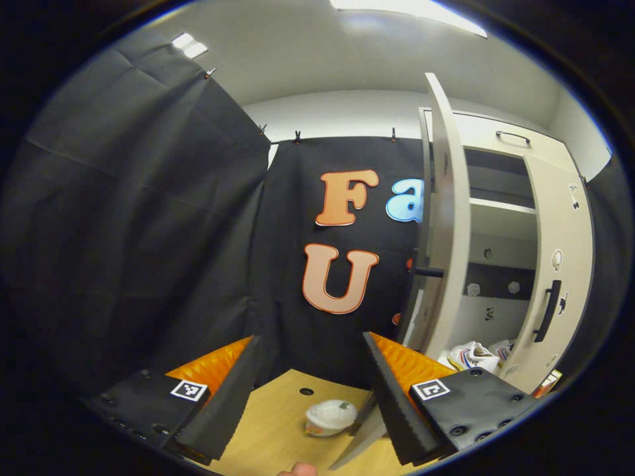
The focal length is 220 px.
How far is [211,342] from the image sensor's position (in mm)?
684

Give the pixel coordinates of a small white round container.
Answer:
[329, 416]

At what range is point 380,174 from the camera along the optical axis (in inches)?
36.10

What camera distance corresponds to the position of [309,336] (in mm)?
887

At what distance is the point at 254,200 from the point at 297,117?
6.093 ft

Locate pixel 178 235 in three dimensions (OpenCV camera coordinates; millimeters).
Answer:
(-457, -13, 589)

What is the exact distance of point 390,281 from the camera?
810 millimetres

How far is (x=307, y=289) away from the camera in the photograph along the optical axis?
3.009 feet

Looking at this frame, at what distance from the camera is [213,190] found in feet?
2.358

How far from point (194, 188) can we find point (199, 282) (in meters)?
0.394

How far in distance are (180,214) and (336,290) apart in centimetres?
69.5

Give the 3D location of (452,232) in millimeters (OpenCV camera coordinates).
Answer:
(133, -7, 177)

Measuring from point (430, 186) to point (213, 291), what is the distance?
0.831 m

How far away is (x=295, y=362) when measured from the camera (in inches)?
35.09

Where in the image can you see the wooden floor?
(272, 422)

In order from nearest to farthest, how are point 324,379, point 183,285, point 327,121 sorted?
1. point 183,285
2. point 324,379
3. point 327,121

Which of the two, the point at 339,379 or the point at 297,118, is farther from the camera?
the point at 297,118

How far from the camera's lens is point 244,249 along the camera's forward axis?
857mm

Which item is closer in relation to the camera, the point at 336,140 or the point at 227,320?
the point at 227,320
